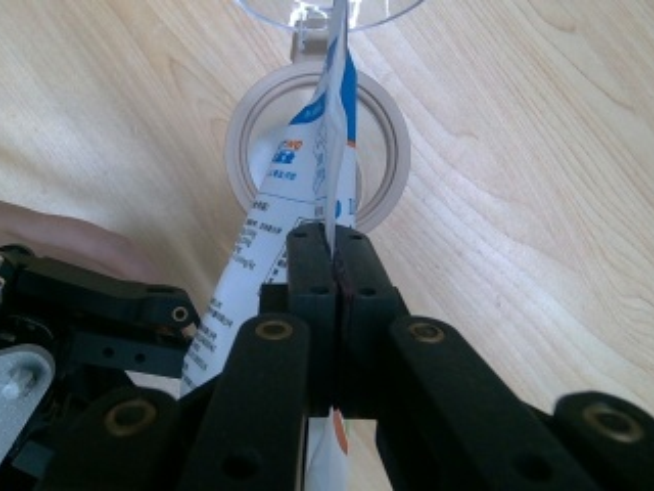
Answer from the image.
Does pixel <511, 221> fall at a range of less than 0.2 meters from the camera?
No
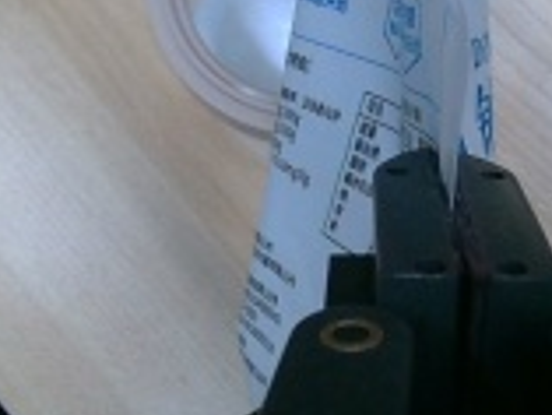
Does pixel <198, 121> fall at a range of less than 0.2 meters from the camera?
No
